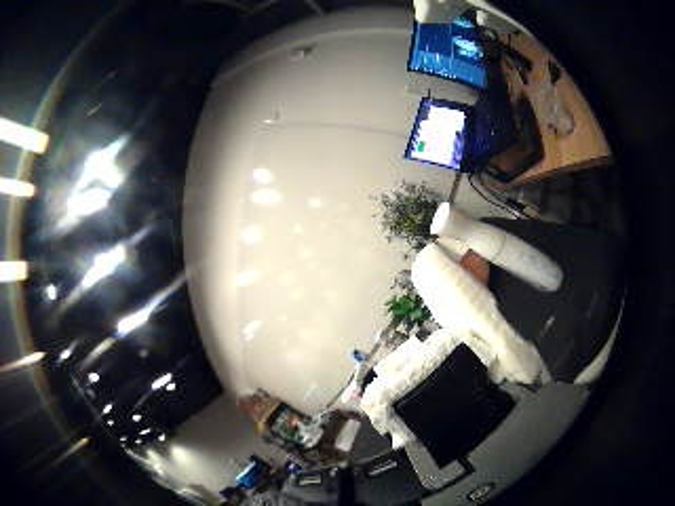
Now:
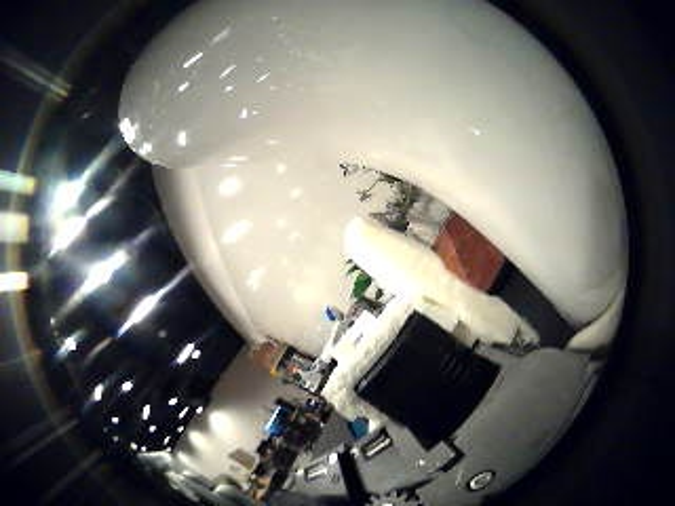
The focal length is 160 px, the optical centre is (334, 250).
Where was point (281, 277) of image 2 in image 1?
[301, 324]
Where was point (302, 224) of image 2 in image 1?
[339, 276]
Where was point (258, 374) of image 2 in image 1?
[237, 426]
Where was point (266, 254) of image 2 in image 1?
[293, 300]
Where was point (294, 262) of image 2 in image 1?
[320, 310]
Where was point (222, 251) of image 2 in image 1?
[240, 292]
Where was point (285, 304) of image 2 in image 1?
[295, 354]
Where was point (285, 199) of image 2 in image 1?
[329, 254]
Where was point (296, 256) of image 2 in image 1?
[324, 304]
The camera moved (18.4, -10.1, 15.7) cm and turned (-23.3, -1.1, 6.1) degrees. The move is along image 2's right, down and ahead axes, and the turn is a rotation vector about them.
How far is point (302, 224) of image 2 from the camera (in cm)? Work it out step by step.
Same point in image 1: (339, 276)
Lens distortion: small
With the camera's turn undone = (339, 276) rotated by (23.3, 1.1, -6.1) degrees = (341, 209)
Parallax in x = 341 - 302 = 39 px
Pixels from centre = 341 - 334 = 7 px
Depth = (focal length * move right - pixels from centre * move ahead) / parallax = (160 * 18.4 - 7 * 15.7) / 39 = (2944 - 109.9) / 39 = 2834.1 / 39 = 72.7 cm
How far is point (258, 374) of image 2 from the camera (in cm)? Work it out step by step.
Same point in image 1: (237, 426)
Lens distortion: too large to triangulate
Estimated depth ~ 473.0 cm
